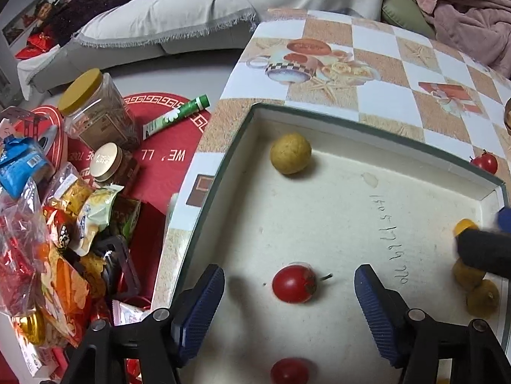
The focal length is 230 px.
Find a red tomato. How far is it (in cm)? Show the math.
Position in the image: (294, 283)
Opposite edges: (271, 283), (317, 283)
Size in the image = 317 - 271 = 46 px
Physical size ≈ 2.4 cm
Distance = focal length * physical size / size in the image = 230 * 2.4 / 46 = 12.0 cm
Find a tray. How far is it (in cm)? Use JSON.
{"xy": [363, 126], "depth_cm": 14.0}
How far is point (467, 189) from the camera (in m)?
0.153
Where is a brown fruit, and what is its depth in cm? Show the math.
Position in the image: (290, 153)
Opposite edges: (275, 169), (306, 139)
Size in the image = sqrt((306 - 275)^2 + (169 - 139)^2) = 43 px
Physical size ≈ 2.7 cm
Distance = focal length * physical size / size in the image = 230 * 2.7 / 43 = 14.4 cm
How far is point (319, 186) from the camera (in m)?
0.156
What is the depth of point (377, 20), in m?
0.587
